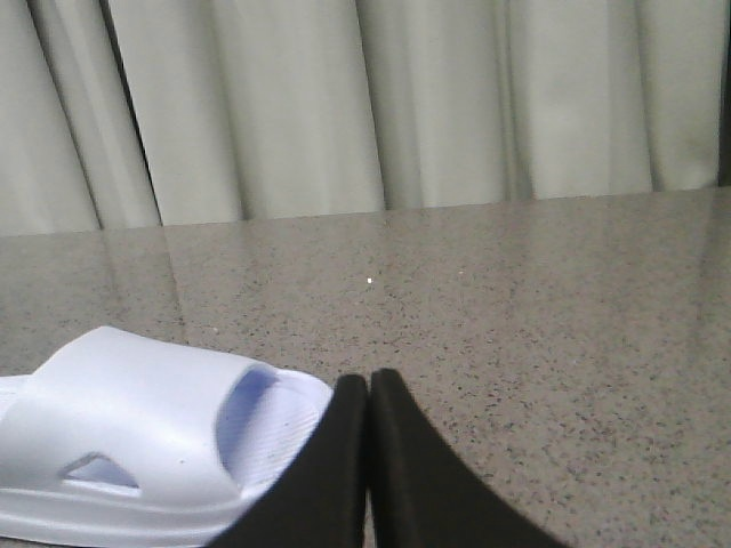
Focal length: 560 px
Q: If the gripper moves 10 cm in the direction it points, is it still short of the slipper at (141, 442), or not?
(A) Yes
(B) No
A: (B)
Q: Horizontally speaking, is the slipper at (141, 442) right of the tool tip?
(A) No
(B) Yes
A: (A)
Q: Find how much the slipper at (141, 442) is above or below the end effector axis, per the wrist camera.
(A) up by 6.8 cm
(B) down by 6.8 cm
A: (B)
